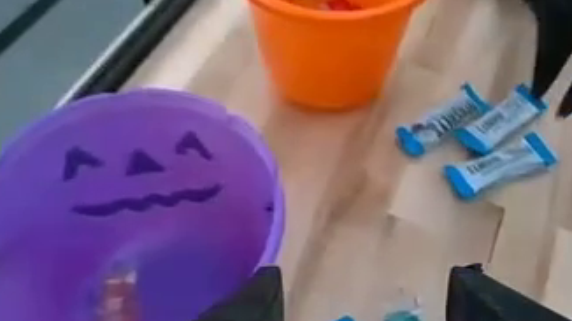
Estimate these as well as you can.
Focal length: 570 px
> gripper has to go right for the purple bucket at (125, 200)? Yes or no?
No.
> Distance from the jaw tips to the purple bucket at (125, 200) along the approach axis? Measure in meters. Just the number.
0.286
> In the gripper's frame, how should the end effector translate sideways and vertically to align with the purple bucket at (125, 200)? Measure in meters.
0.148 to the left / 0.091 down
